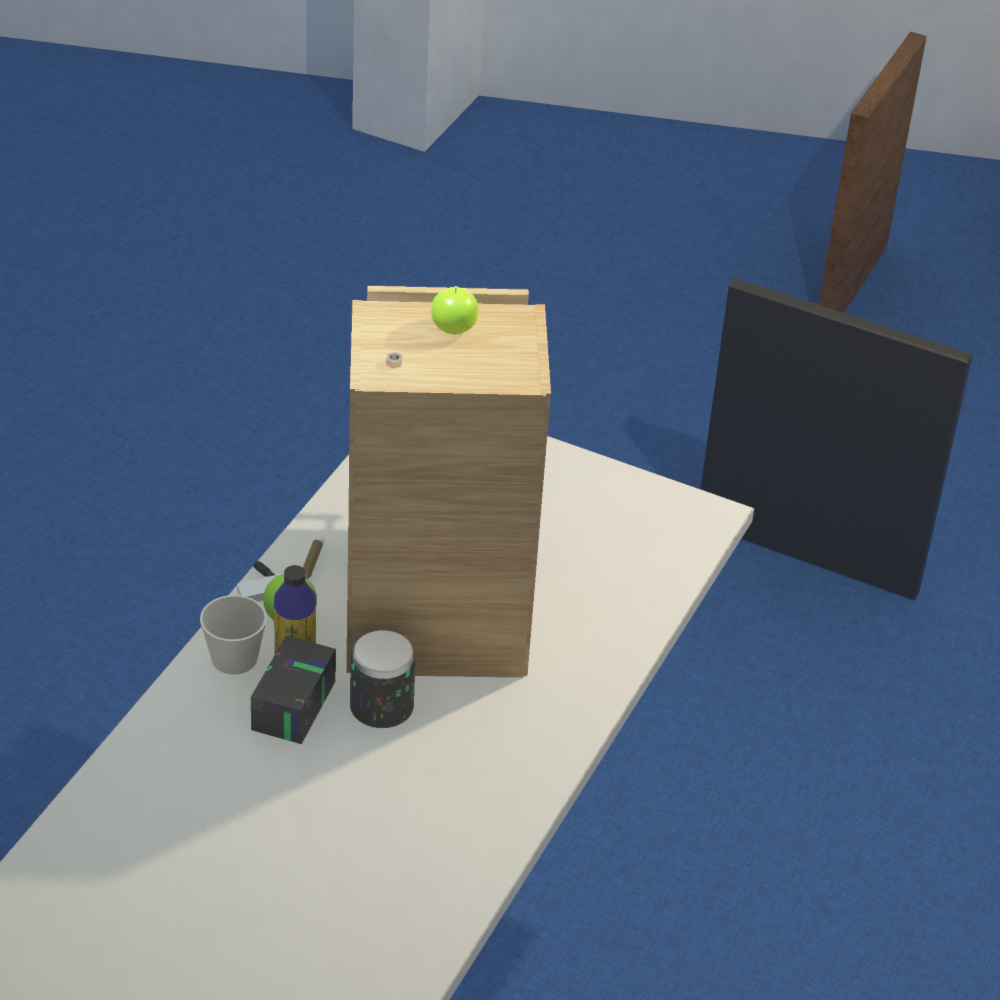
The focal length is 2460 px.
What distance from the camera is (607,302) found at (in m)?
5.584

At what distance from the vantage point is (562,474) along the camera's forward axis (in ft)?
12.378

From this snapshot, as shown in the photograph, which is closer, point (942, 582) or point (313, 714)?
point (313, 714)

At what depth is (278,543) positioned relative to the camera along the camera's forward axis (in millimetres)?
3622

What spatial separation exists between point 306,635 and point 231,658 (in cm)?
10.8

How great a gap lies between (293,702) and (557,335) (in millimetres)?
2319

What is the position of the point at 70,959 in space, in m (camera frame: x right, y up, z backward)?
(-0.530, -0.567, -3.033)

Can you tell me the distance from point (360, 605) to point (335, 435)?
6.139 feet

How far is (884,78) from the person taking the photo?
5275 mm

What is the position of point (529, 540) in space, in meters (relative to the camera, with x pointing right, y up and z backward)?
(0.039, -0.054, -3.268)

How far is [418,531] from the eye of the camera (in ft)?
10.670

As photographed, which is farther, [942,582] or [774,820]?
[942,582]

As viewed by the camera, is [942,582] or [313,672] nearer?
[313,672]

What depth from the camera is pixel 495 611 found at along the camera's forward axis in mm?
3353

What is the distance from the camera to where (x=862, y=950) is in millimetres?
4219

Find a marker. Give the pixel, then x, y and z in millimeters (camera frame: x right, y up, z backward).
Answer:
[313, 555], at (-272, -81, -3583)

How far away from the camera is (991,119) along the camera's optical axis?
6.044 metres

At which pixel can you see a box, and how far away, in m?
(293, 689), 3.308 m

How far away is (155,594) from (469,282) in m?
1.227
